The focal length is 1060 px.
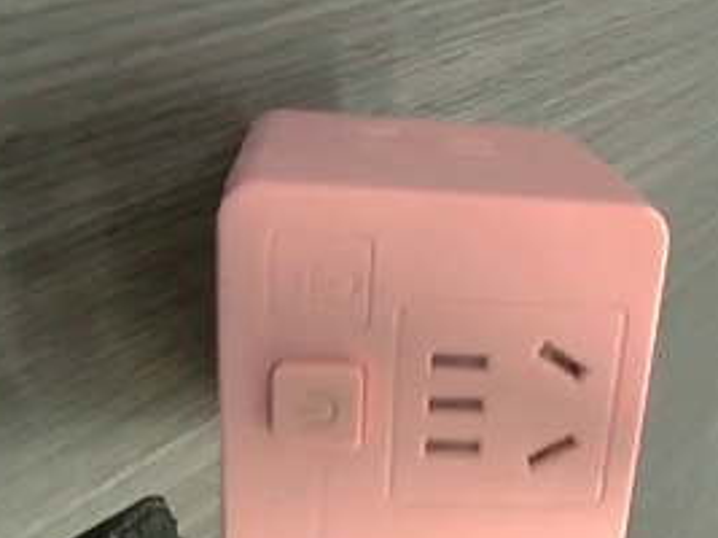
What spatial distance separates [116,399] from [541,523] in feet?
0.247

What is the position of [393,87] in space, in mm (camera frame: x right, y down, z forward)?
(8, -36, 219)

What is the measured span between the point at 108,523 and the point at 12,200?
5.2 cm

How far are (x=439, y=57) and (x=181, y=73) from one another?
0.221 feet

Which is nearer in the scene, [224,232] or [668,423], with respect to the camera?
[224,232]

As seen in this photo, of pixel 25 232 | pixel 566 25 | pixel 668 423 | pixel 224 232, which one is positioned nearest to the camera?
pixel 224 232

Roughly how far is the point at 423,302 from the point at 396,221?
0.011 m

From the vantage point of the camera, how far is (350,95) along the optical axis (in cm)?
20.9

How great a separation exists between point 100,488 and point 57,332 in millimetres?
30

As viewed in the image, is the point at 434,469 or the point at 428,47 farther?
the point at 428,47

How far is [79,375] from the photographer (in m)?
0.175

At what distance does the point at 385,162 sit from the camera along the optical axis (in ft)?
0.494

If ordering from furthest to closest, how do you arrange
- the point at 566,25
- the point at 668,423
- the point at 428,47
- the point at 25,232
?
the point at 668,423 > the point at 566,25 > the point at 428,47 > the point at 25,232

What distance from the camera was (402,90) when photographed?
0.220 metres

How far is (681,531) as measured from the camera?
0.418 metres

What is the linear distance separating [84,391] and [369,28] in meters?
0.086

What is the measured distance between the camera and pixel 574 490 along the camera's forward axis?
148 millimetres

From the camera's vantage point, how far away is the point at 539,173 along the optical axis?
15.1 cm

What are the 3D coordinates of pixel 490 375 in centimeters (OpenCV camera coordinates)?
(1.8, 1.4, 14.2)

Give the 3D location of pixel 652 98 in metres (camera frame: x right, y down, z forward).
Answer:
(0.085, -0.050, 0.305)

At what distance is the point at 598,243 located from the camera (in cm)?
13.8

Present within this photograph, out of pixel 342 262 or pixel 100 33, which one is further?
pixel 100 33

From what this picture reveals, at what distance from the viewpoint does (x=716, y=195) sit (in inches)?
14.18
